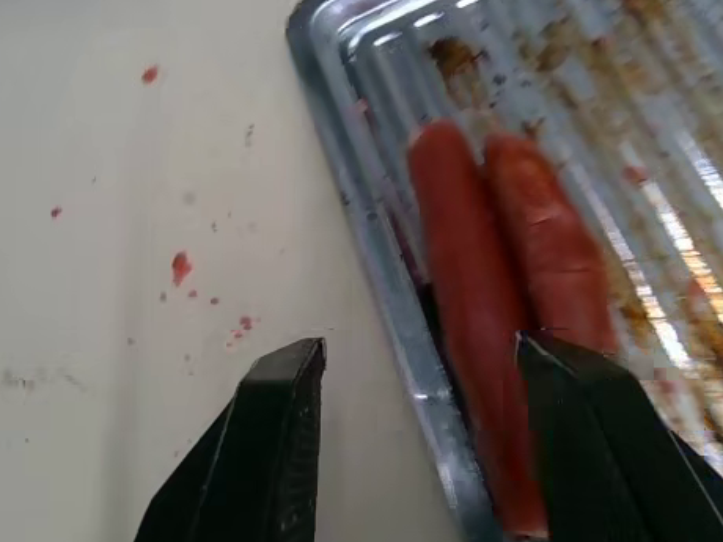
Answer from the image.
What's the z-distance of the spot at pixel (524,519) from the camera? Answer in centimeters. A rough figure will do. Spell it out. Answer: Eleven centimetres
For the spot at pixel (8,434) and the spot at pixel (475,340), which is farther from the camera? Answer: The spot at pixel (8,434)
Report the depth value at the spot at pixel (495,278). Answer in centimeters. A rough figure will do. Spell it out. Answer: Thirteen centimetres
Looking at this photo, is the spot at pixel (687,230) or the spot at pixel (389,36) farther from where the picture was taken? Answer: The spot at pixel (389,36)
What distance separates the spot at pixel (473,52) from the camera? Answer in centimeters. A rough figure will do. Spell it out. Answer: Seventeen centimetres
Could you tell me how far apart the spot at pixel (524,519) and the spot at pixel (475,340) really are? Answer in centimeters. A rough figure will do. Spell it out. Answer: Three centimetres
